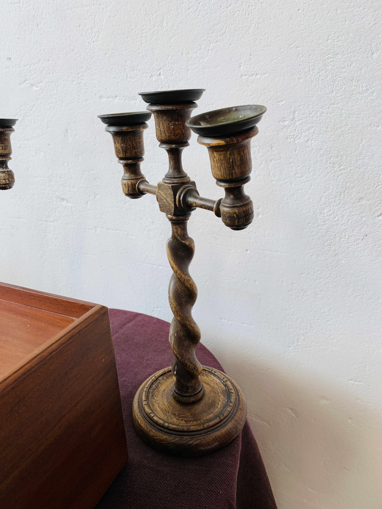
Checking: how far is point [235, 401] from my camera right now, in cm? -> 58.8
Which is further off, point [205, 217] or the twisted wooden stem? -> point [205, 217]
What's the length of the vector from the wooden candelabra @ [188, 384] to the twisted wooden stem @ [183, 314], in cm? -> 8.3
How far is point [326, 14] from point [235, 401], in cm? -> 42.9
